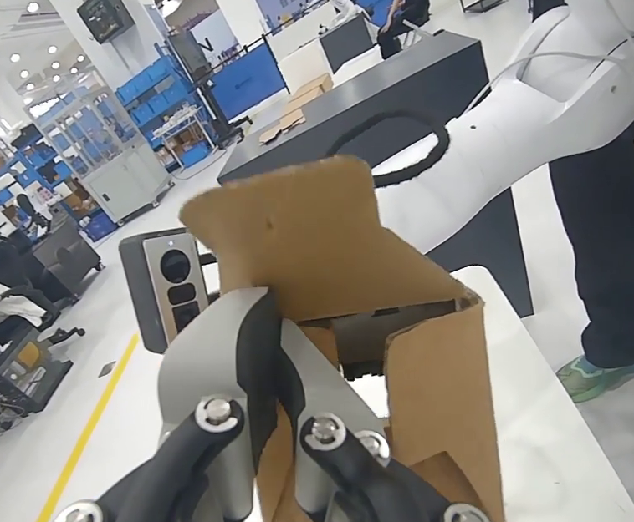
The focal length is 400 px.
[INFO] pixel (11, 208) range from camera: 3.894 metres.
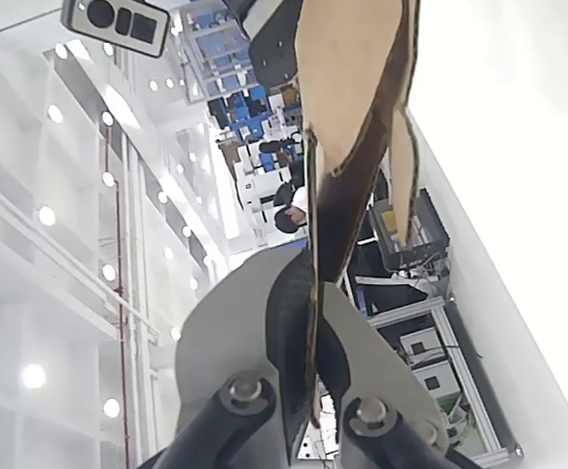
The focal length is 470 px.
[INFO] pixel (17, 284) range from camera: 5.435 metres.
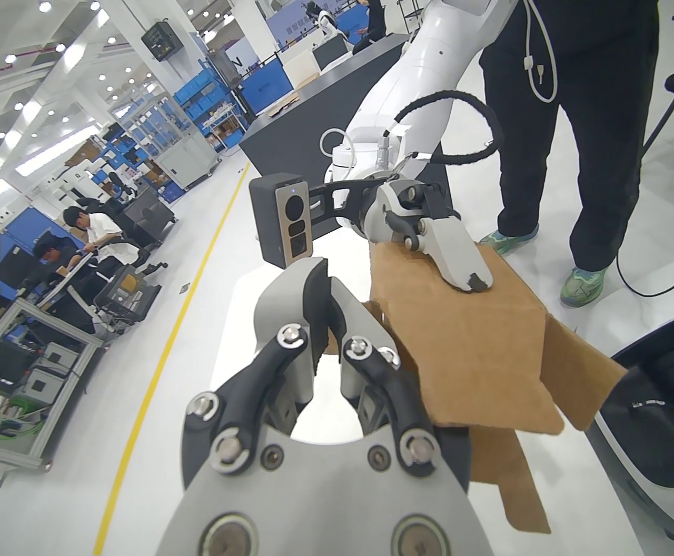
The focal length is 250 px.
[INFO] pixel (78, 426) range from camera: 1.917 metres.
